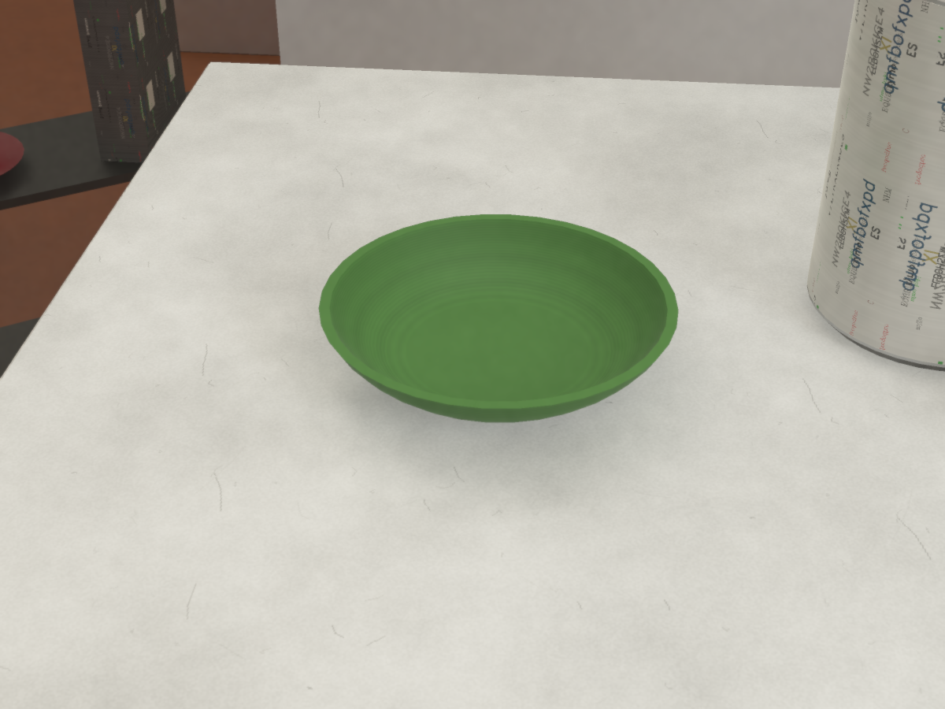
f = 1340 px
The Euclidean distance from point (560, 324) to the bowl at (498, 316) measures 19 mm.
The vector from point (881, 131) to point (430, 449) has a length of 145 mm.
When point (881, 131) and point (817, 163) are compared by camera distance, the farther is point (817, 163).
